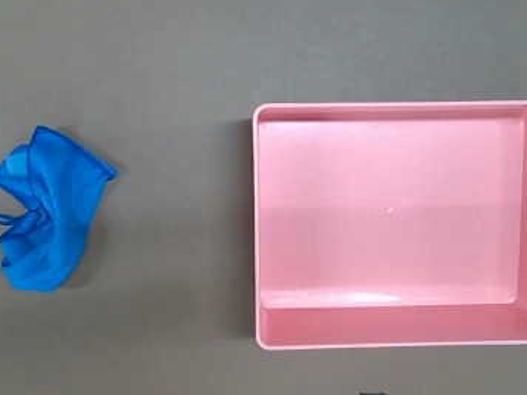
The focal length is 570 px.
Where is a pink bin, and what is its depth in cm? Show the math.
Pixel: (420, 224)
Endpoints: (420, 103), (423, 344)
Size in the image = √((423 − 420)² + (344 − 103)²) = 241 px
True size ≈ 25.2 cm
Distance = focal length × true size / size in the image = 570 × 25.2 / 241 = 59.6 cm
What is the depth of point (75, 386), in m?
0.675
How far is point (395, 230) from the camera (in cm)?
64.6
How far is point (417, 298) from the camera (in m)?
0.656
